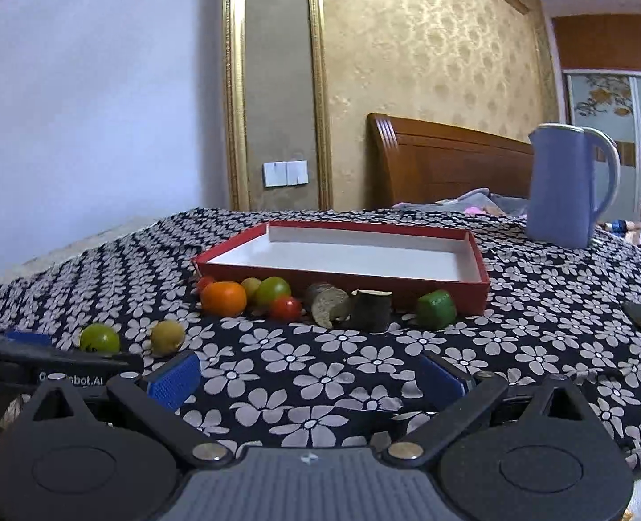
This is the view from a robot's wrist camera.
Q1. what is distance of the spot at (303,339) to the camera
Use centimeters. Round it. Spell it out.
A1. Twenty-five centimetres.

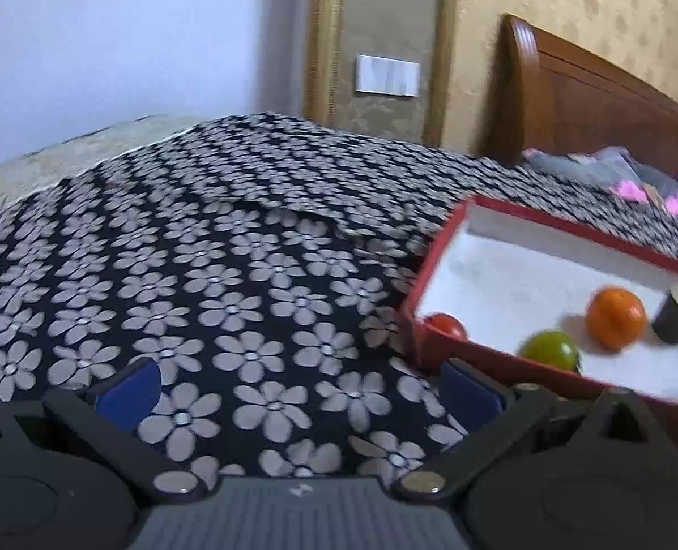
Q2. what is distance of the spot at (194,329) to the camera
Use centimeters. Round it. Spell it out.
A2. Twenty-two centimetres.

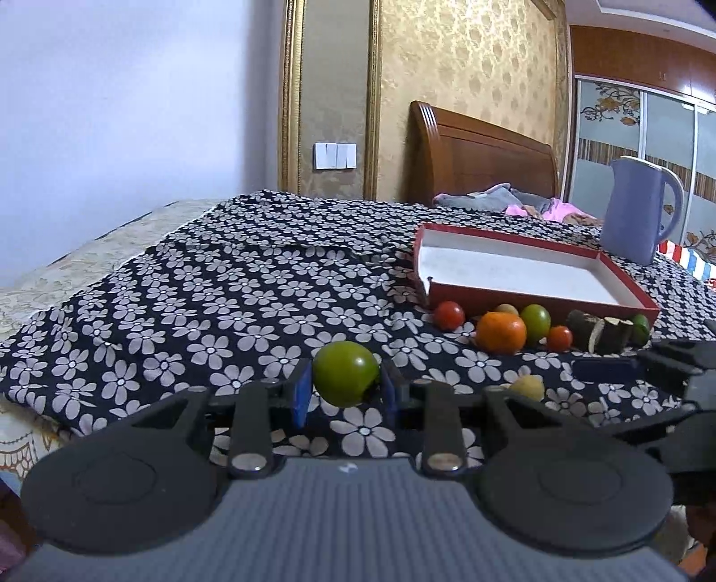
Q3. what is distance of the spot at (77,305) to the camera
Use centimeters. Round it. Spell it out.
A3. Twenty-seven centimetres.

